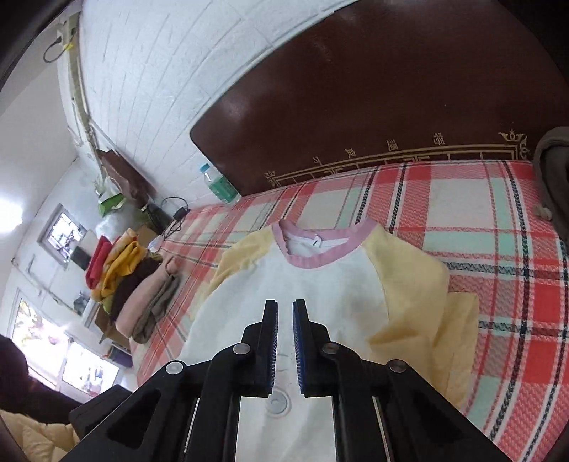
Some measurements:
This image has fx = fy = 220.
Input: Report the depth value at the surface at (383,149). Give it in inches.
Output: 11.4in or so.
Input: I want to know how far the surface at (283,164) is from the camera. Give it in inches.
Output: The depth is 17.2in.
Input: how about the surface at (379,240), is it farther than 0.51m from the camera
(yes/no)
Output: No.
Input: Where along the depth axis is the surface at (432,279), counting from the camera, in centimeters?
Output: Close to 15.1cm.
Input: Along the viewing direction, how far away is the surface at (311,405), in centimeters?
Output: Estimated at 15.2cm.
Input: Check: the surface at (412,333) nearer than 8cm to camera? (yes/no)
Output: No.
